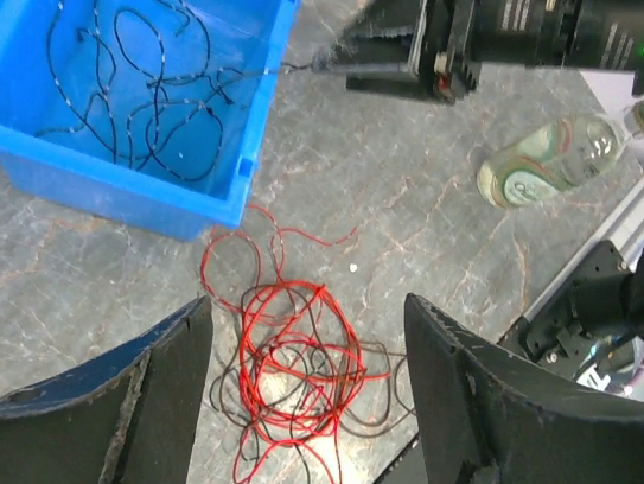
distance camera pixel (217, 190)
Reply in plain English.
The camera is separated from pixel (217, 190) by 0.317 m.

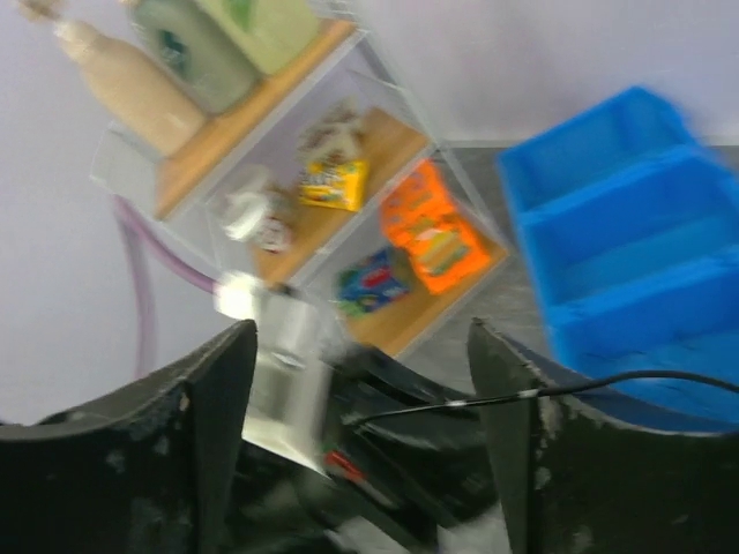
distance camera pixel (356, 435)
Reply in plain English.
The camera is separated from pixel (356, 435) by 0.196 m.

